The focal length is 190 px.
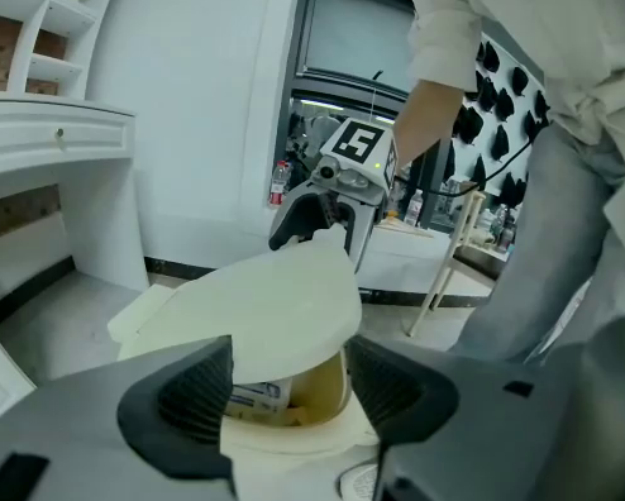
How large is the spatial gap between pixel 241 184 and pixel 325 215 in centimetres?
56.3

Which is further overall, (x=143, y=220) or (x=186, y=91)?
(x=143, y=220)

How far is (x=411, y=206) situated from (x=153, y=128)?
1326 mm

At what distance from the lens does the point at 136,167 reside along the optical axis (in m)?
0.612

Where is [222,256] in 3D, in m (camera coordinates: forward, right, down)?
(0.818, -0.414, 0.029)

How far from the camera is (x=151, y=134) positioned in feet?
1.858

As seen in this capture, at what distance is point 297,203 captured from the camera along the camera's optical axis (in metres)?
0.261

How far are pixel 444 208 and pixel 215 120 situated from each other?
1379 millimetres

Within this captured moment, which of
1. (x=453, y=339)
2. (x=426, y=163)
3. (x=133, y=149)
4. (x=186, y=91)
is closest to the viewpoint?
(x=133, y=149)

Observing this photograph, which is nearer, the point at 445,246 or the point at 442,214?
the point at 445,246

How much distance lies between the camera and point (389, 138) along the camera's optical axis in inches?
7.86

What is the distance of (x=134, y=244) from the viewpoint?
588 mm

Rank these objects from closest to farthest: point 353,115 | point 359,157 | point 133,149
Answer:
point 359,157
point 133,149
point 353,115

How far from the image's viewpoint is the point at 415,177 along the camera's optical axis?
1101mm

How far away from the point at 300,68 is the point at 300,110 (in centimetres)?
22.1

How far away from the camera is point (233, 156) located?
655 mm

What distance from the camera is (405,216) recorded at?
1021 mm

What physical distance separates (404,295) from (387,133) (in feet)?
3.106

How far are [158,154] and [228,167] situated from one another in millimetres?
337

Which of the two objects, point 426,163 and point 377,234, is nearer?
point 377,234

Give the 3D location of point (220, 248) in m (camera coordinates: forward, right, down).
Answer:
(0.803, -0.413, -0.006)

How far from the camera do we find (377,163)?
0.205 m

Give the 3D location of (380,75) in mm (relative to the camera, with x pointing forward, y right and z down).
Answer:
(806, 402, -956)
